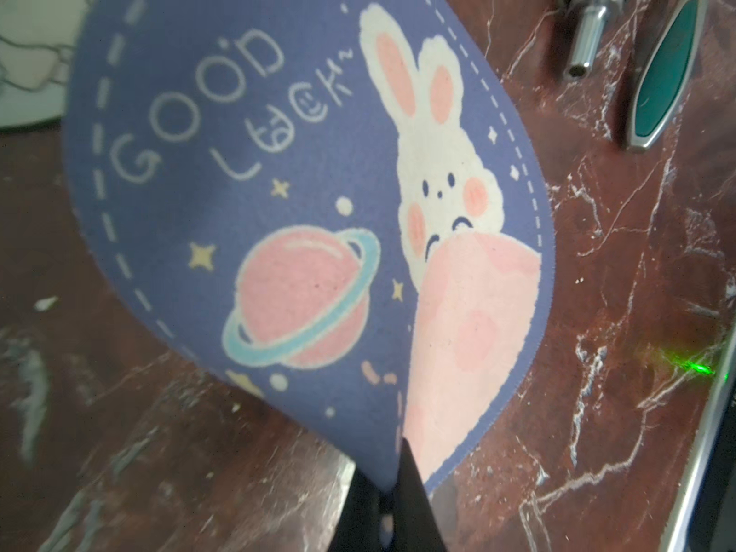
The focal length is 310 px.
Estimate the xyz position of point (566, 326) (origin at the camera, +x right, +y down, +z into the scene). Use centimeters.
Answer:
(9.8, 2.3, 14.8)

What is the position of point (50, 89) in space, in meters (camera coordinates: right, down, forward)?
(-0.102, -0.056, 0.105)

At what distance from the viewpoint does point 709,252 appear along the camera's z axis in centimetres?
17.0

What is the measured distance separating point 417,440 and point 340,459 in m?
0.041

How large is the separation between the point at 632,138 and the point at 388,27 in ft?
0.458

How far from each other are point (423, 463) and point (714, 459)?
0.191 metres

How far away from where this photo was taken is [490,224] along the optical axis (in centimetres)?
12.1

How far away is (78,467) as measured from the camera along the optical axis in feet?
0.354

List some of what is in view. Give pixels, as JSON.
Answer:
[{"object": "blue bunny coaster", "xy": [307, 214]}]

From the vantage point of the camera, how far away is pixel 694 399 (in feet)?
0.545

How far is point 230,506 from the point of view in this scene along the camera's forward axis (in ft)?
0.383

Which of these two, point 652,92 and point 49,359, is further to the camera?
point 652,92

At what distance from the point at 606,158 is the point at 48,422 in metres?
0.254

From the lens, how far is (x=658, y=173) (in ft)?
0.532

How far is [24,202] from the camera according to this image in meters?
0.105

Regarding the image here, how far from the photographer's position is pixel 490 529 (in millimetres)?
138

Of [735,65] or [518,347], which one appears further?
[735,65]

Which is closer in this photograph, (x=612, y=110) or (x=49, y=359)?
(x=49, y=359)
